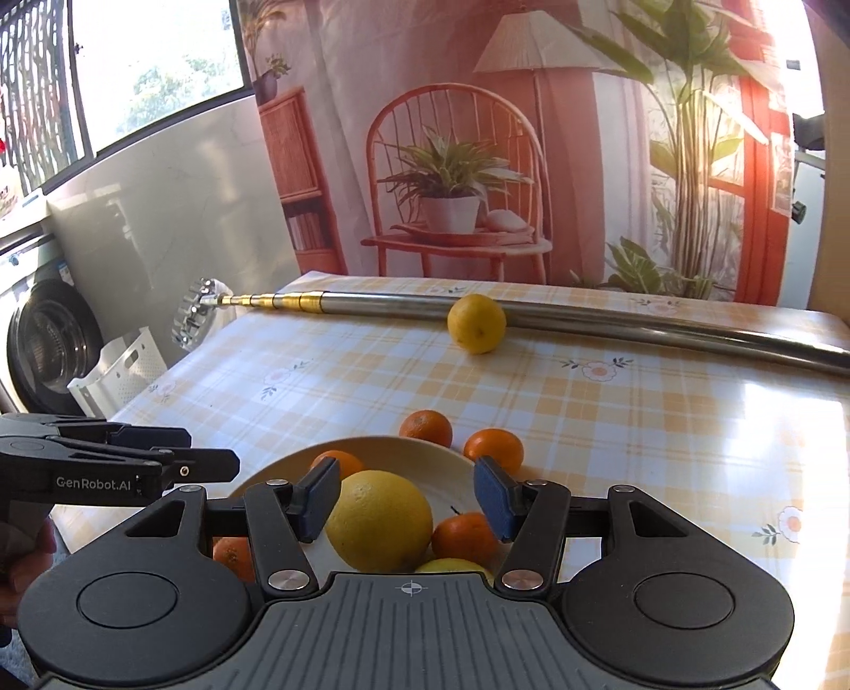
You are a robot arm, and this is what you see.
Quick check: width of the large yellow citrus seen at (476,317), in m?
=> That'd be about 0.055 meters.
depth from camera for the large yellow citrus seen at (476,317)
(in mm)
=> 354 millimeters or so.
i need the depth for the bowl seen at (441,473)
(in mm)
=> The camera is 243 millimeters from the bowl seen at (441,473).
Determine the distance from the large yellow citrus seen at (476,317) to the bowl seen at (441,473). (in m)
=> My estimate is 0.163 meters.
